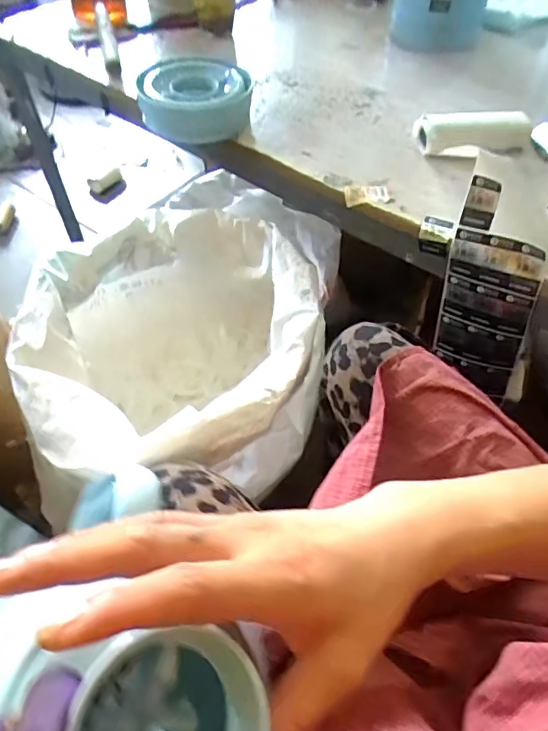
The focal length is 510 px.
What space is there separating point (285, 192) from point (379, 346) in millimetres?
264

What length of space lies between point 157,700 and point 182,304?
54.1cm

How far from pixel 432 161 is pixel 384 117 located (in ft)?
0.439

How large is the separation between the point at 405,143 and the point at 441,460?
1.489ft

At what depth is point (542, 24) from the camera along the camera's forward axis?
93.9 centimetres

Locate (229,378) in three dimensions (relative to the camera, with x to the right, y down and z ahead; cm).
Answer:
(-6.2, 1.7, 71.4)

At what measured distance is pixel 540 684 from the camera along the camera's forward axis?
371 millimetres

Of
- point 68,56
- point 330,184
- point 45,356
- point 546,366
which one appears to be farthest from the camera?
point 546,366

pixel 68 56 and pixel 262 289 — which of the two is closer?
pixel 262 289

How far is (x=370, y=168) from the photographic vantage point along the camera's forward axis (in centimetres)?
66.5

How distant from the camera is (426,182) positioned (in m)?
0.650

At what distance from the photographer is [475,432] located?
47.1 cm

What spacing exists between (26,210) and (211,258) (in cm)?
114.0

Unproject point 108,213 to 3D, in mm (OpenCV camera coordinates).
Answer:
(-524, -479, 1624)

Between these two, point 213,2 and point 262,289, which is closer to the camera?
point 262,289

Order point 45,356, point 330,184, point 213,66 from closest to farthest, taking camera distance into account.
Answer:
point 45,356 < point 330,184 < point 213,66

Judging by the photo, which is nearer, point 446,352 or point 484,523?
point 484,523

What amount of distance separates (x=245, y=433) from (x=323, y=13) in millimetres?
827

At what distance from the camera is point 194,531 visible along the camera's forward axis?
0.701ft

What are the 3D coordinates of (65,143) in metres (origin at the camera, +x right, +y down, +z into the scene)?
(-0.698, -0.744, 1.719)

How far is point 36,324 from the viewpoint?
54.4 centimetres

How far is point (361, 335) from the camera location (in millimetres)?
530

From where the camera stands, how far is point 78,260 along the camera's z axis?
60.9cm
